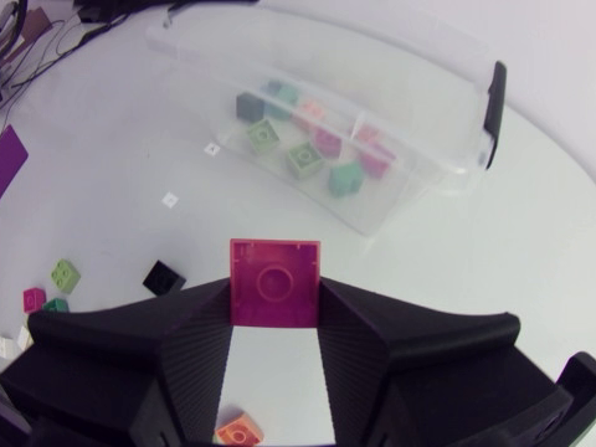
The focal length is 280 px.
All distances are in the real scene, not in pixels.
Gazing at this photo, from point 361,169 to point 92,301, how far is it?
32.2cm

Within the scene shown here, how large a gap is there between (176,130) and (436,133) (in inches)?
13.26

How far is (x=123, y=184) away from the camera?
319 mm

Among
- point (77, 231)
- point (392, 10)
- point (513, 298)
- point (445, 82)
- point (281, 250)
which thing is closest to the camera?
point (281, 250)

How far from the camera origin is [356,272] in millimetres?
280

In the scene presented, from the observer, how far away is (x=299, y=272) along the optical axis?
0.099 meters

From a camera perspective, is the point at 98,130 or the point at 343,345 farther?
the point at 98,130

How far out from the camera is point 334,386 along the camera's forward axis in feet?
0.244

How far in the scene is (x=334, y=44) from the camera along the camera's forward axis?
27.7 centimetres

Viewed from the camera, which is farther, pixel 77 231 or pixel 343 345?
pixel 77 231

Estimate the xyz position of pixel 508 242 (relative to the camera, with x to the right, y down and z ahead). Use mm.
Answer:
(271, 28, 289)

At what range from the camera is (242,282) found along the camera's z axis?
9.7cm

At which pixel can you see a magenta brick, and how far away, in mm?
[273,284], 98 mm

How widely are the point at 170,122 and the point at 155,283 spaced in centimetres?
23.6

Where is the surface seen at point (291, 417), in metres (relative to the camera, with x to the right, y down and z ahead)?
(-0.003, 0.186, 0.224)

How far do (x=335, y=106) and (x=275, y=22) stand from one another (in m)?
0.250

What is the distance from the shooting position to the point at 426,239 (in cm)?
29.2

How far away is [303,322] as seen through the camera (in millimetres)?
97
